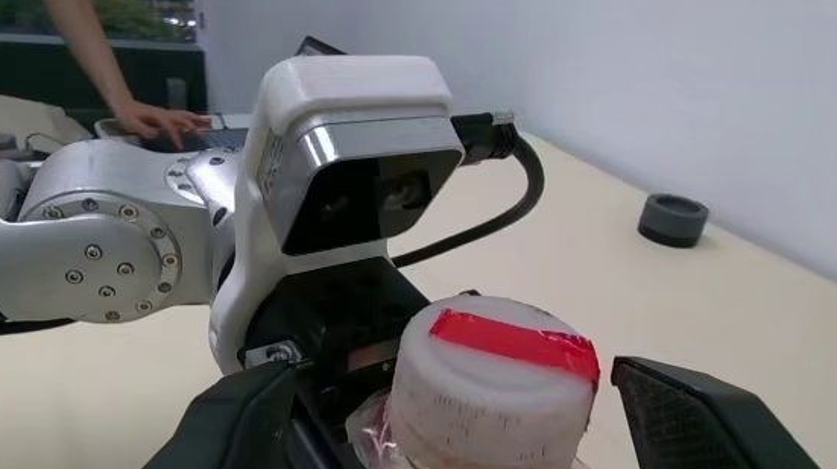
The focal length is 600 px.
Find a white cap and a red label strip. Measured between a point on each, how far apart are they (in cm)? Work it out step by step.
White cap: pixel (489, 424), depth ≈ 10.6 cm
Red label strip: pixel (561, 351), depth ≈ 11.4 cm
Gap in the image plane ≈ 1.9 cm
Depth gap = 11.4 - 10.6 = 0.8 cm
Straight-line distance = √(gap in the image plane² + depth gap²) = √(1.9² + 0.8²) = 2.1 cm
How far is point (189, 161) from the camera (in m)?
0.241
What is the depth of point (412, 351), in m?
0.116
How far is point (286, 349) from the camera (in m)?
0.173
